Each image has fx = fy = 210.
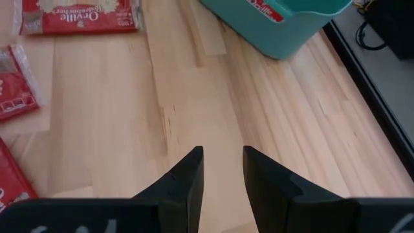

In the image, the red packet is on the left.
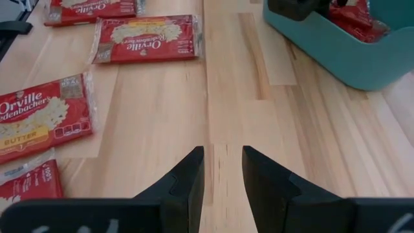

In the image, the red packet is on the left.
